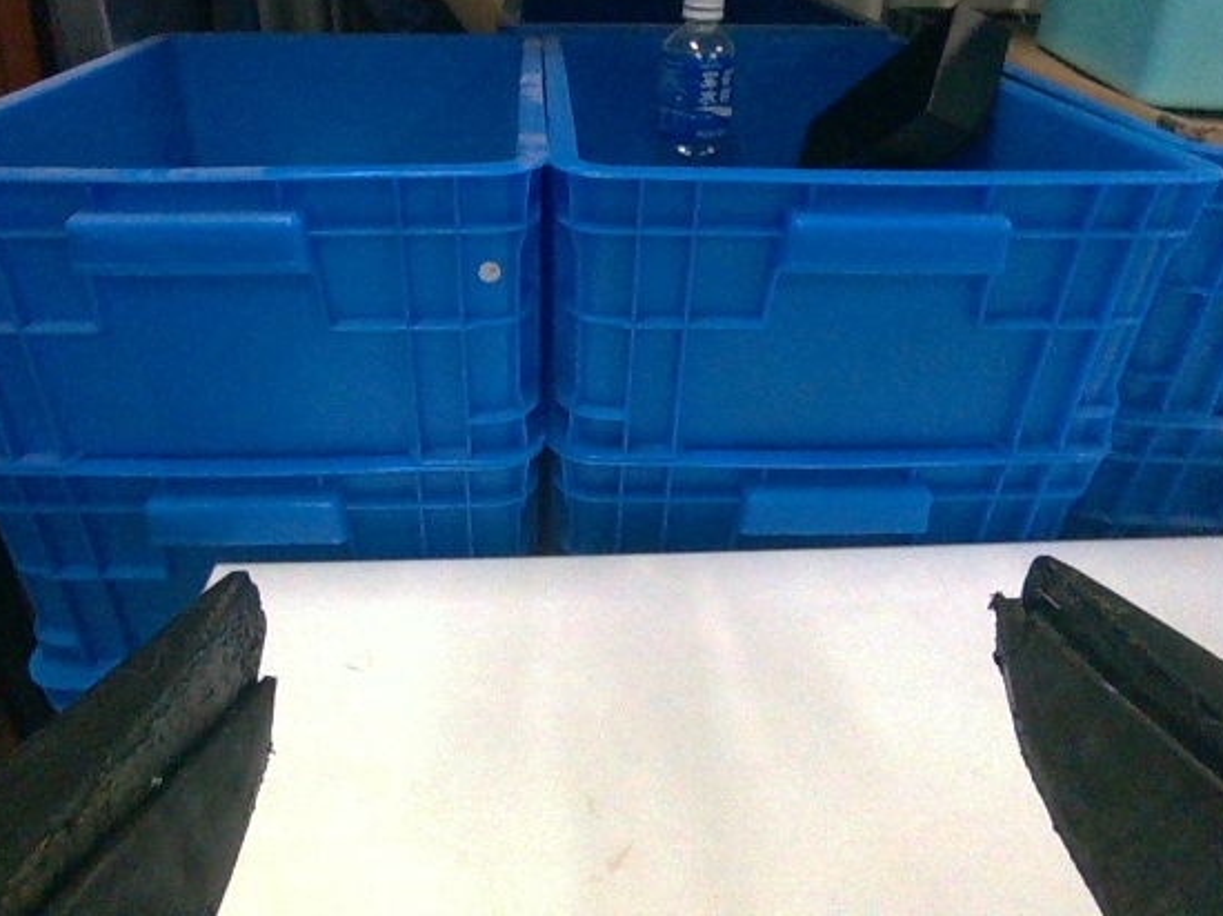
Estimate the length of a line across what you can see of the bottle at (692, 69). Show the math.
Real span ≈ 5.4 cm
Edge pixels: (661, 67), (732, 72)
Span in the image = √((732 - 661)² + (72 - 67)²) = 71 px
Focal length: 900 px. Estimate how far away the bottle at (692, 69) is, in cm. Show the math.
Distance = focal length × real span / span in the image = 900 × 5.4 / 71 = 68.5 cm
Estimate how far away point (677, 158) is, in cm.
72.9
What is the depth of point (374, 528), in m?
0.490
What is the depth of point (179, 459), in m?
0.462
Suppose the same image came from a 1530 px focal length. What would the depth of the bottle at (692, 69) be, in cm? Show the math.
Distance = focal length × real span / span in the image = 1530 × 5.4 / 71 = 116.4 cm
